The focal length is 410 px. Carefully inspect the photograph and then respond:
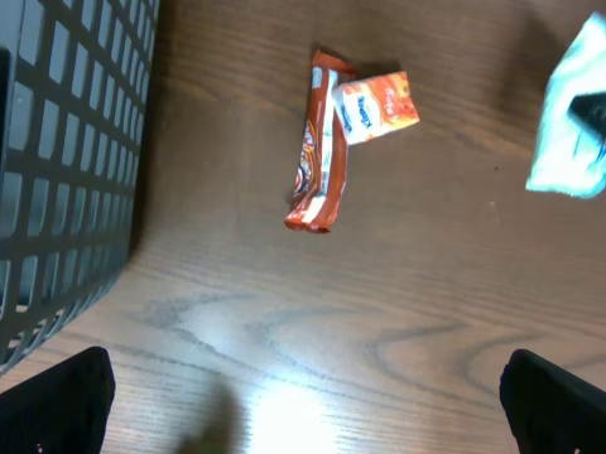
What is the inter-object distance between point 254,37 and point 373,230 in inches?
8.87

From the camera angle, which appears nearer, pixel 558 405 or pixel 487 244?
pixel 558 405

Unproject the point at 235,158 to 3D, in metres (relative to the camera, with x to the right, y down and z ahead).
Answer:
(-0.066, -0.068, 0.404)

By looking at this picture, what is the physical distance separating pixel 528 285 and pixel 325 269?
0.213 m

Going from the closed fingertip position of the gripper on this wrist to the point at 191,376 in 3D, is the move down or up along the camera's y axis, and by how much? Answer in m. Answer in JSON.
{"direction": "down", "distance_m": 0.113}

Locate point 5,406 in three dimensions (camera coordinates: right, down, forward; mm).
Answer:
(-48, 29, 66)

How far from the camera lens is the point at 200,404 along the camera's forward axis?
40.2 centimetres

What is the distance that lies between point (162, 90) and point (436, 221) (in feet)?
0.990

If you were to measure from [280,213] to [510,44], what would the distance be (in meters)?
0.296

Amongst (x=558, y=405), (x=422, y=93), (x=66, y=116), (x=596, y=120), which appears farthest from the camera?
(x=422, y=93)

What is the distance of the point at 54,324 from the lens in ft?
0.766

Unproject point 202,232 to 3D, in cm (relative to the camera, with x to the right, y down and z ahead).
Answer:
(-9.8, 0.6, 40.2)

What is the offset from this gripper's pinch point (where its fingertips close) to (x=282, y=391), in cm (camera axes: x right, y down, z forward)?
(-2.0, 13.0, 31.2)

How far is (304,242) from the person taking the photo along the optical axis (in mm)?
408

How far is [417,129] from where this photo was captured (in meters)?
0.415

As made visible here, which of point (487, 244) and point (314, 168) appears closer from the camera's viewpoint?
point (314, 168)

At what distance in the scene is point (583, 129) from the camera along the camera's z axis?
291mm

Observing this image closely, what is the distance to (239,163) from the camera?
40.4 centimetres

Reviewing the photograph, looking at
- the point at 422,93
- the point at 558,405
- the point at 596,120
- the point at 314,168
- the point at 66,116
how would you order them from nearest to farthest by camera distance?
the point at 558,405 < the point at 66,116 < the point at 596,120 < the point at 314,168 < the point at 422,93

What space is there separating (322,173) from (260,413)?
0.243 metres

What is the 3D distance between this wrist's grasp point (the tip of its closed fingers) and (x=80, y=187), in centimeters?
19.1

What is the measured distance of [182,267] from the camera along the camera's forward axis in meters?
0.401

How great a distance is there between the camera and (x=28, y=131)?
16.3 centimetres

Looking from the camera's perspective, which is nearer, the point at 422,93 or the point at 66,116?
the point at 66,116

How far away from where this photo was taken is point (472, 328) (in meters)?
0.419

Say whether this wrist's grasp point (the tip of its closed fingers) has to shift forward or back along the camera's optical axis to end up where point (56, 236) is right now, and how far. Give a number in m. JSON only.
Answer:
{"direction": "forward", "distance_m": 0.112}

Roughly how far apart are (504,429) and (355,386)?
0.164 meters
